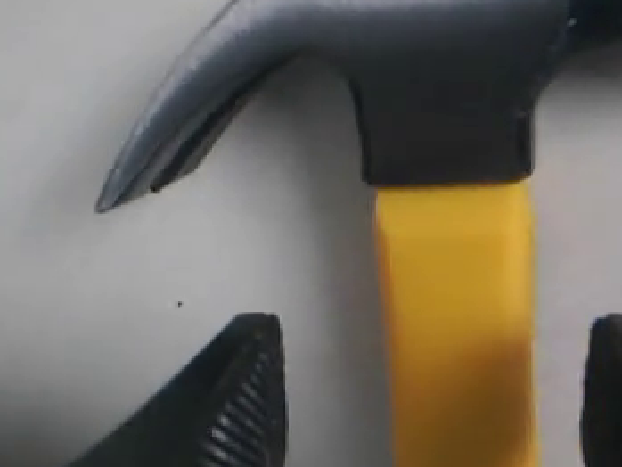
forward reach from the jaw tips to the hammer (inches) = 0.7
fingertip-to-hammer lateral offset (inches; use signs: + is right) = +0.1
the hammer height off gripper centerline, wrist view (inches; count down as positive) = -1.7
